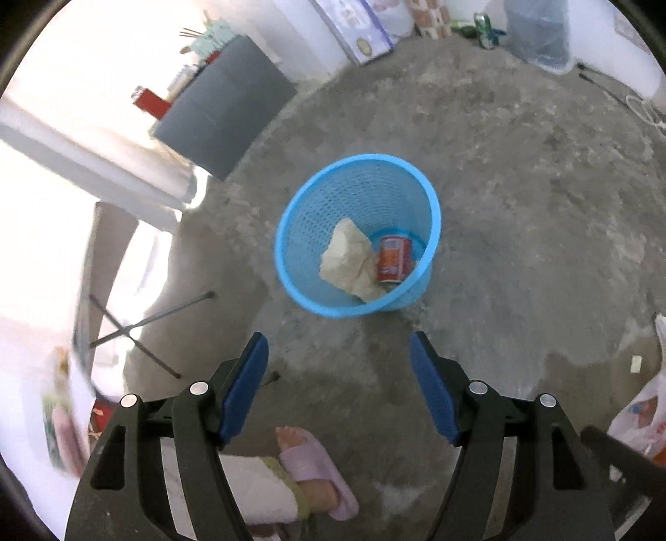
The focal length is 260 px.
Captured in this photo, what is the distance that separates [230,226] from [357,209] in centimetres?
53.8

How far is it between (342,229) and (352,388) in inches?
11.72

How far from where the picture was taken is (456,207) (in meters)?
0.48

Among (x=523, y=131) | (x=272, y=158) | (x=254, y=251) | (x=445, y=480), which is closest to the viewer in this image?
(x=445, y=480)

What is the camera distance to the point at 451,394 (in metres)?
0.07

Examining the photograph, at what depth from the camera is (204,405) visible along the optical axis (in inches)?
2.55

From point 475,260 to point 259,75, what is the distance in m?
1.00

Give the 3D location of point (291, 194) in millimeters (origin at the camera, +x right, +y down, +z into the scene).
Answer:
(-138, -231, 722)

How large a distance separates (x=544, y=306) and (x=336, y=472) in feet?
1.67

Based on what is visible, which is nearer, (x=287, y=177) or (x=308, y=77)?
(x=287, y=177)

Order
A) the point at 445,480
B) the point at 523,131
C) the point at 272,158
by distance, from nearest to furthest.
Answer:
the point at 445,480, the point at 523,131, the point at 272,158

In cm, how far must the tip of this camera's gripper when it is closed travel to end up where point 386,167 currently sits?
30.8

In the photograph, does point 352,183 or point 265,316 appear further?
point 265,316

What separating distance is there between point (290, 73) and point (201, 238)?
0.84 metres

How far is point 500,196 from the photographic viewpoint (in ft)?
1.47

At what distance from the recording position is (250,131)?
0.91 m

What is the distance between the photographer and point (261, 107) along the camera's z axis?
870 millimetres

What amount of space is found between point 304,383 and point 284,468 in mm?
195

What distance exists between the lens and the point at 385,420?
16.61 inches

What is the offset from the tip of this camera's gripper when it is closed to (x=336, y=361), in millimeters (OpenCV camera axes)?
(-7, 137, 372)

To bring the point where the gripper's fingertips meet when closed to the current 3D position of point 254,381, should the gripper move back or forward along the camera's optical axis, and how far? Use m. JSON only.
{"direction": "back", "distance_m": 0.043}

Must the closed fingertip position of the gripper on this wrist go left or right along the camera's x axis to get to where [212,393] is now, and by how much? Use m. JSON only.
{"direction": "left", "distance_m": 0.041}

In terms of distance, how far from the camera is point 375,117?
0.68 m

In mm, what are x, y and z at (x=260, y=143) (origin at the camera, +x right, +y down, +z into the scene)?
(-315, -524, 924)

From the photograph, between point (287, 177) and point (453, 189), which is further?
point (287, 177)

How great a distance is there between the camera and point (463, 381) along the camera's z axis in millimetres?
75

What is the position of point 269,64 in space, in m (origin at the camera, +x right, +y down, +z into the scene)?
(-0.278, -0.839, 0.767)
